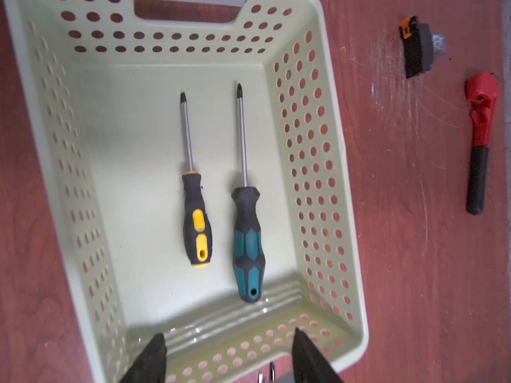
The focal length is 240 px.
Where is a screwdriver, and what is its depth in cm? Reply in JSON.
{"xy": [249, 256], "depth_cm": 22.6}
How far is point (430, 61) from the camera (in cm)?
33.7
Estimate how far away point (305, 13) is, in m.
0.19
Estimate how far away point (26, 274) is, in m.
0.19
